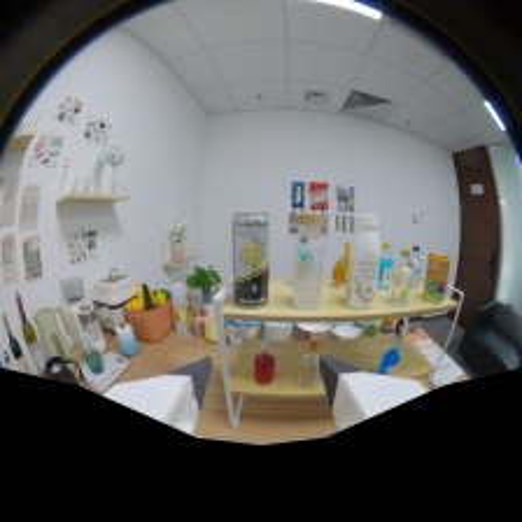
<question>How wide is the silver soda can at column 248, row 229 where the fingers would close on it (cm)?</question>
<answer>4.7 centimetres</answer>
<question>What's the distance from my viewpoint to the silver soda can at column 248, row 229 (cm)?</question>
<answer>28.1 centimetres</answer>
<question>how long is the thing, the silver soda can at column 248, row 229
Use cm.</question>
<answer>13.7 centimetres</answer>
